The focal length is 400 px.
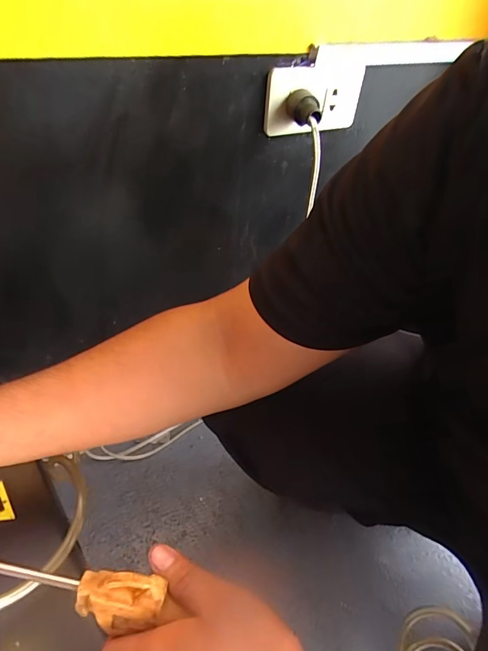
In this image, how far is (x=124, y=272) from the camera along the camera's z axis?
560mm

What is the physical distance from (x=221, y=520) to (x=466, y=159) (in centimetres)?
63.4

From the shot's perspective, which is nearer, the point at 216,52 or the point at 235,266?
the point at 216,52

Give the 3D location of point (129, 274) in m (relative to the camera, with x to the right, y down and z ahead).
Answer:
(-0.165, -0.074, 0.565)

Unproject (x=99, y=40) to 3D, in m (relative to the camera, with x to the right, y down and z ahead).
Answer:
(-0.122, -0.241, 0.327)

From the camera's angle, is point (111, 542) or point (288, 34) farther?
point (111, 542)

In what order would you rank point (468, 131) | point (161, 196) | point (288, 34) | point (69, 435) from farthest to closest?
point (161, 196) → point (288, 34) → point (69, 435) → point (468, 131)

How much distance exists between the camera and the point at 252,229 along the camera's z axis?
0.571 metres

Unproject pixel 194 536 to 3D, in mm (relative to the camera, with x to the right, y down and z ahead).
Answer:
(-81, 340, 643)

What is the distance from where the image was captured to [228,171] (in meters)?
0.492

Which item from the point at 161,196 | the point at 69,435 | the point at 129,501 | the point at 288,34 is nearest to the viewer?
the point at 69,435

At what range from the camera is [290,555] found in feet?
2.094

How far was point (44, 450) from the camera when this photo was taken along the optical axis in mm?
315

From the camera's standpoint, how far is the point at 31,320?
55.0cm

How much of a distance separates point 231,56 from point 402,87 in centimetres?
21.2

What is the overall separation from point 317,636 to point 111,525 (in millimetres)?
345

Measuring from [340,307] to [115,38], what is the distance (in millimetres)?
293

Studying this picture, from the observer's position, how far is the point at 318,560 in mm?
634

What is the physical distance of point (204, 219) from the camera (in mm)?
533

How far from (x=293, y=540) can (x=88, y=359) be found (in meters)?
0.509

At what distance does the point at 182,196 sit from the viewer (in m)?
0.500

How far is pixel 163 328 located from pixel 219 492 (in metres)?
0.468

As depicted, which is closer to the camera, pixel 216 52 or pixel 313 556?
pixel 216 52
